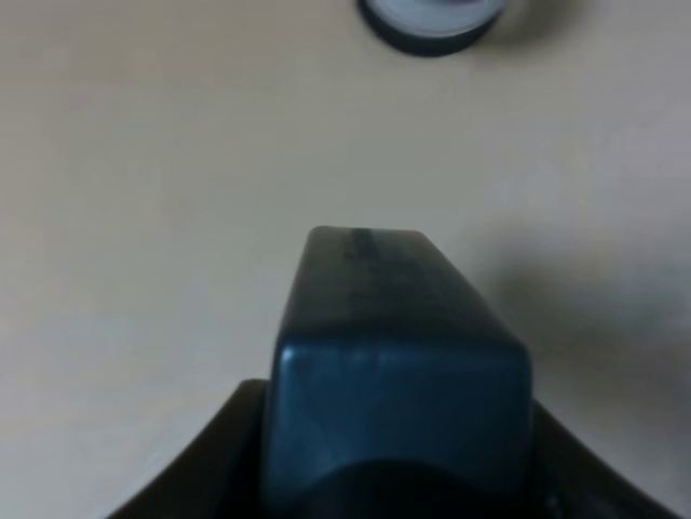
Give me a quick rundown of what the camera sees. A dark, glossy, blocky shape fills the lower middle, with black parts spreading out on both sides of it. Behind it is a plain pale surface with soft shadows on the right, and a round item with a dark rim is cut off by the top edge. The image is dim and blurry.
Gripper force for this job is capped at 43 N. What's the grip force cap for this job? The grip force cap is 43 N.
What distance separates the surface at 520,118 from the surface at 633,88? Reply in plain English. Between the surface at 520,118 and the surface at 633,88, the distance is 2.4 inches.
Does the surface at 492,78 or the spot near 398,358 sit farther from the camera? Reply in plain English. Out of the surface at 492,78 and the spot near 398,358, the one further from the camera is the surface at 492,78.
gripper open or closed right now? Can't tell from this view, since the fingertips aren't clearly visible around the dark blocky shape.
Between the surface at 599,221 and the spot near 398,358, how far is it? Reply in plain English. The spot near 398,358 and the surface at 599,221 are 11.9 inches apart.
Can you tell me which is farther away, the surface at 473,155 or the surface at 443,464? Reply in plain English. Checking the surface at 473,155 against the surface at 443,464, the farther from the camera turns out to be the surface at 473,155.
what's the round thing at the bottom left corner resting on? It's at the top edge, on the pale surface.
